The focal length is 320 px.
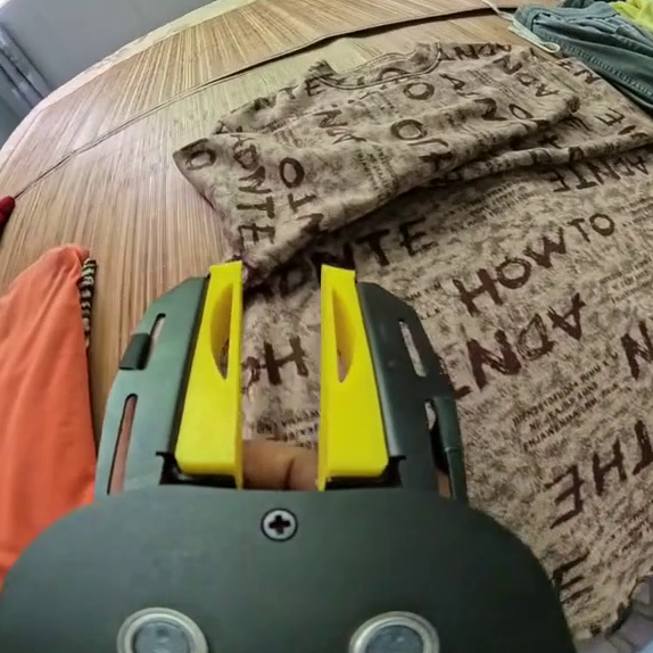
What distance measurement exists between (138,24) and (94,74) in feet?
3.765

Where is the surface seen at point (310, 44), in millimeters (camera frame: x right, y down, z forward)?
(-14, -608, 528)

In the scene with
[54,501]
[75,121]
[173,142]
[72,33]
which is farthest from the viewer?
[72,33]

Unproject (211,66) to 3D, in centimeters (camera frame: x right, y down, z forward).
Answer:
(-26.7, -63.3, 58.3)

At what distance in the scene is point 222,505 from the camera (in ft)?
0.172

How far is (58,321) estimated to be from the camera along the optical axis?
0.969 feet

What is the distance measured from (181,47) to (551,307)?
1238 millimetres

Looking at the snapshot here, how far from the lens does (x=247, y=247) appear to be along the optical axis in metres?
0.302

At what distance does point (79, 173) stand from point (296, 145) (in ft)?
1.705

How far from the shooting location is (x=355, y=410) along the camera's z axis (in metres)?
0.079

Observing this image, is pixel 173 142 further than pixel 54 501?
Yes

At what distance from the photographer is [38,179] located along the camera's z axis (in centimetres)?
55.2

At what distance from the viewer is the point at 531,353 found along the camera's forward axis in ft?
0.814

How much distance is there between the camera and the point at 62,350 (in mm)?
284

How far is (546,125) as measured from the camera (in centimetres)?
31.2

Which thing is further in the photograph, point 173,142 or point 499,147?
point 173,142

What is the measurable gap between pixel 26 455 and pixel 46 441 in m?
0.032

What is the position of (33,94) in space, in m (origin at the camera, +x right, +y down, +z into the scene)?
(-2.151, -1.660, 1.288)

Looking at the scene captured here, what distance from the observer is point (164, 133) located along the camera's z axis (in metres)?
0.485

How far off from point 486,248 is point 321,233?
6.46 inches

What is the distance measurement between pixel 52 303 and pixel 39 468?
213 millimetres

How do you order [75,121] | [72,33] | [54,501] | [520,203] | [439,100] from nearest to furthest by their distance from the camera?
1. [54,501]
2. [520,203]
3. [439,100]
4. [75,121]
5. [72,33]
